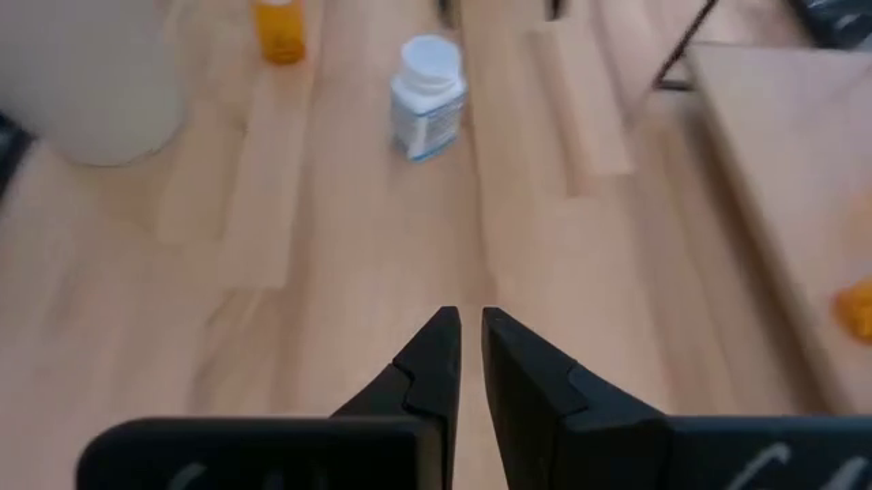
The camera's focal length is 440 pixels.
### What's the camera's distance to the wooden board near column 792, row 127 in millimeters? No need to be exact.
352

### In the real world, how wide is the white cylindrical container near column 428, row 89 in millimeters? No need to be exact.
51

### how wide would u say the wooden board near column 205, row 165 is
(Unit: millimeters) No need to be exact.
46

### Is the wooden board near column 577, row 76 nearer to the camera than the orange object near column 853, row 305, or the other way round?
orange object

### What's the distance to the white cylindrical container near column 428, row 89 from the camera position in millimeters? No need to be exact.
293

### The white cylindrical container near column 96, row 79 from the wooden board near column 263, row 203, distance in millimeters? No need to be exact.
122

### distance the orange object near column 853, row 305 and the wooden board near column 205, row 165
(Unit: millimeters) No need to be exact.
443

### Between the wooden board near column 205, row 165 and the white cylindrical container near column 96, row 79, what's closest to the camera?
white cylindrical container

